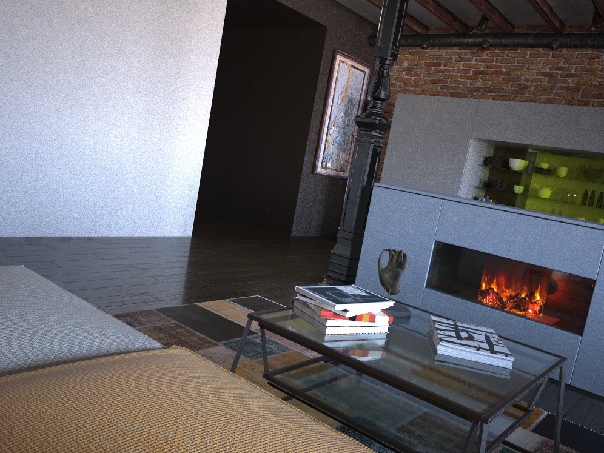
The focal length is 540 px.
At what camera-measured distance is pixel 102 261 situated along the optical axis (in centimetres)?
363

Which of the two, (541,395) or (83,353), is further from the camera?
(541,395)

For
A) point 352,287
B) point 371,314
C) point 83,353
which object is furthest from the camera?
point 352,287

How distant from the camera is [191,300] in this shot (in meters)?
3.10

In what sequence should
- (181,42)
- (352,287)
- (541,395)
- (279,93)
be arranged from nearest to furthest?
(352,287) < (541,395) < (181,42) < (279,93)

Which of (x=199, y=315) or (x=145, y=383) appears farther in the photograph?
(x=199, y=315)

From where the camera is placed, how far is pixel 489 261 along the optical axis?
3032mm

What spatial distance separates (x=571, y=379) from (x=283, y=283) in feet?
6.37

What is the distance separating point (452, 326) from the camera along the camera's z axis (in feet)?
5.97

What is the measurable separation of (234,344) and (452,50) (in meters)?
5.08

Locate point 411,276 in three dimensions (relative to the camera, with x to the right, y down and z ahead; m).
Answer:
(0.67, 0.31, 3.31)

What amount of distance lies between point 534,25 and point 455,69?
94 cm

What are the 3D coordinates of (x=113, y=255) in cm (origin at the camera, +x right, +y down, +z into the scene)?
(-136, 20, 386)

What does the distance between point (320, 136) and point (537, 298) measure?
3.89 m

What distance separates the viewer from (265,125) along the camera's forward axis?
663cm

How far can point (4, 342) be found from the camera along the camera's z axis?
1.23 meters

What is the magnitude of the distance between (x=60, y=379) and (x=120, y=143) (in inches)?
143

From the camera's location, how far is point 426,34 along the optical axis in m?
6.26

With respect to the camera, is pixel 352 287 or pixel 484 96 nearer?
pixel 352 287

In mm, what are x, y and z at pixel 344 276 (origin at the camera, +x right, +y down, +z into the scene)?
(298, 356, 3804)

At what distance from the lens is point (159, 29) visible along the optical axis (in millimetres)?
4438

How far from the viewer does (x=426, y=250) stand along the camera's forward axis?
3252 millimetres

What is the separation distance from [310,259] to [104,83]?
2318mm
